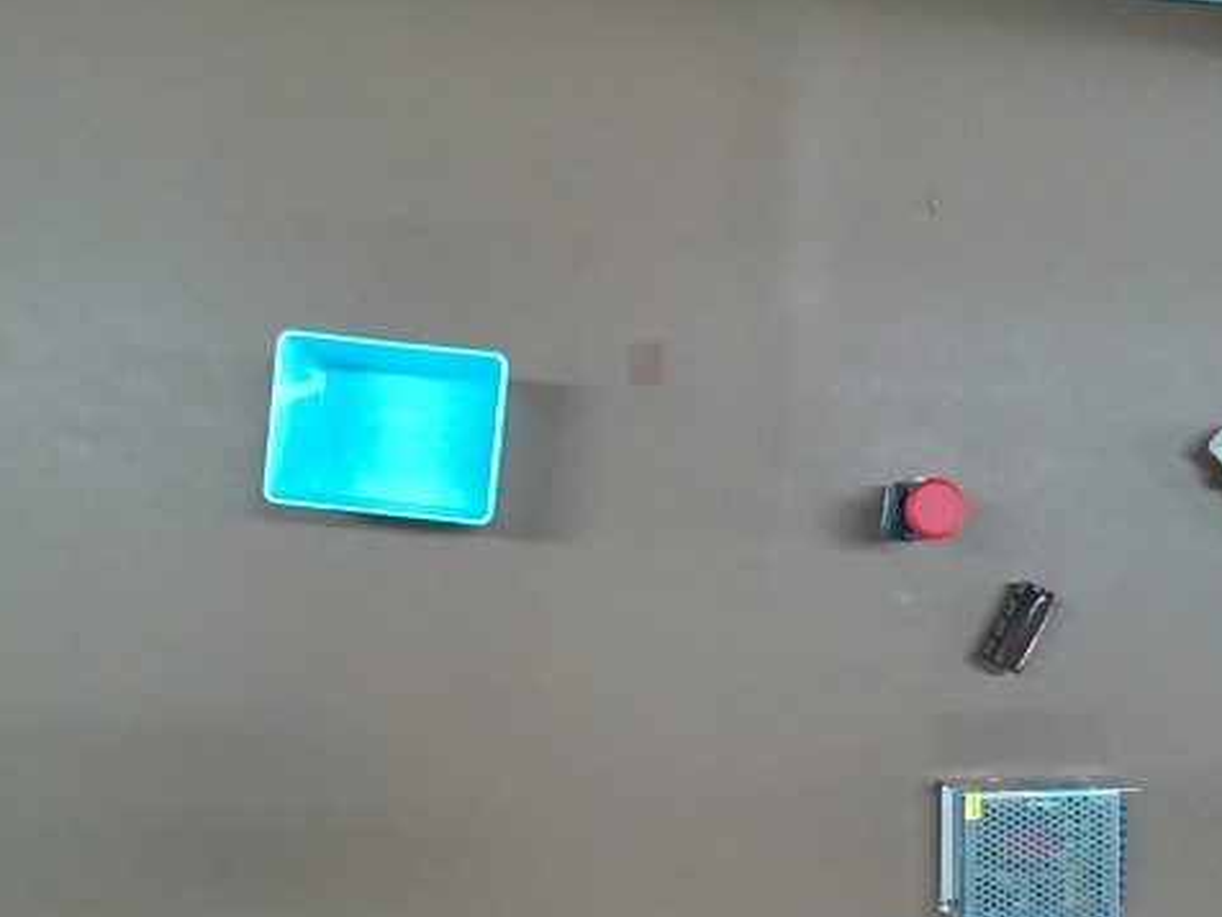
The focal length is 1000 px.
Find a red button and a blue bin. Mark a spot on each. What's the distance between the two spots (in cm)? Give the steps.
Red button: at (933, 507), depth ~ 62.6 cm
Blue bin: at (386, 427), depth ~ 68.6 cm
Offset in the image plane ~ 36.4 cm
Depth offset = 68.6 - 62.6 = 6.0 cm
Total distance = sqrt(offset in the image plane**2 + depth offset**2) = sqrt(36.4**2 + 6.0**2) = 36.9 cm
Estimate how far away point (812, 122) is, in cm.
68.7
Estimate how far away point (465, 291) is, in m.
0.685
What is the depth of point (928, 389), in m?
0.698
